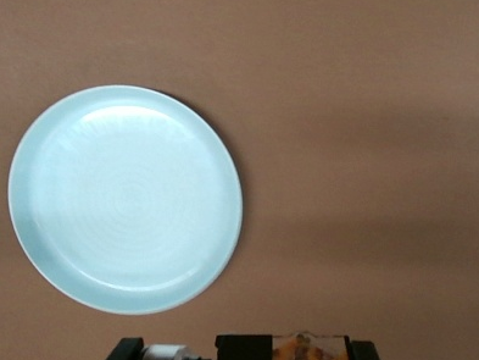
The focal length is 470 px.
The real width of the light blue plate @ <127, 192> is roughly 18.3 cm.
